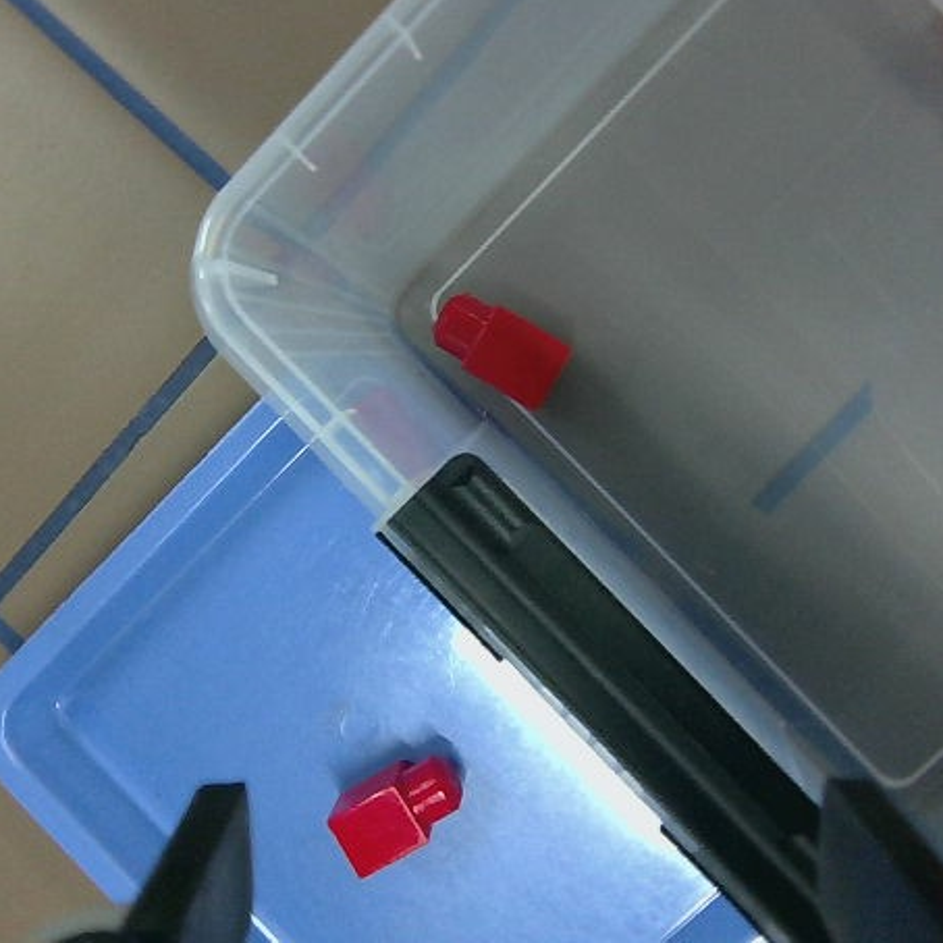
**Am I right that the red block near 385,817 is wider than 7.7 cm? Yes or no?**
No.

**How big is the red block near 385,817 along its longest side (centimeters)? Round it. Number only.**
6

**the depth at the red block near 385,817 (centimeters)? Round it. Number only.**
43

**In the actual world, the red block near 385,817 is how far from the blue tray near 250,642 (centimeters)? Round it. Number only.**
10

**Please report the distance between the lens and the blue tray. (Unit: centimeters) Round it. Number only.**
46

